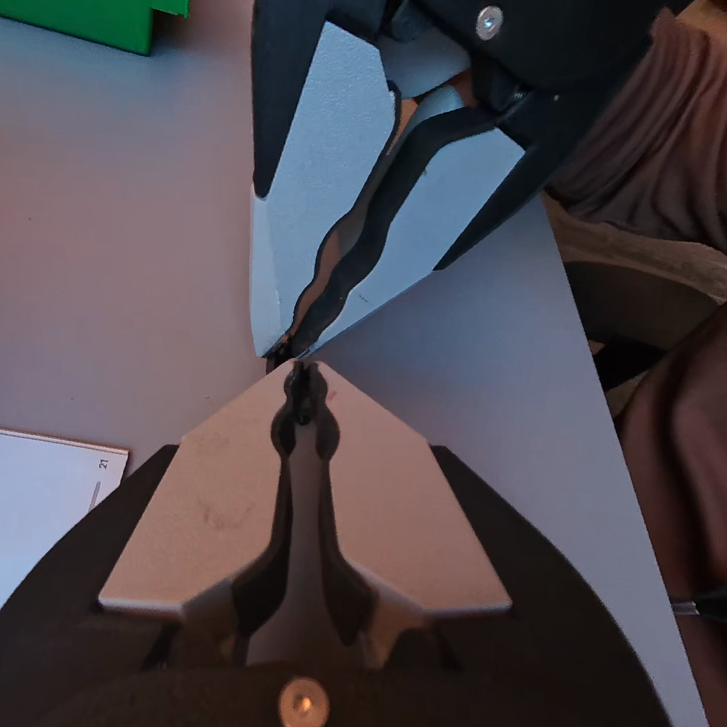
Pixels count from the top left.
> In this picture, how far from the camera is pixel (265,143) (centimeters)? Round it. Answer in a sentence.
Seen from the camera, pixel (265,143) lies at a depth of 11cm.
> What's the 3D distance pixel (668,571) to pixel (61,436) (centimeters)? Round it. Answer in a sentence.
The distance from pixel (668,571) to pixel (61,436) is 33cm.
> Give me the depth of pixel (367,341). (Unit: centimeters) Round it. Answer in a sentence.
In this image, the depth of pixel (367,341) is roughly 21cm.
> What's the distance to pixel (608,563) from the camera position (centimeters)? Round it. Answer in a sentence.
The camera sees pixel (608,563) at a depth of 21cm.
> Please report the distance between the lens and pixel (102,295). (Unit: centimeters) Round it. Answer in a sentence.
The camera sees pixel (102,295) at a depth of 16cm.
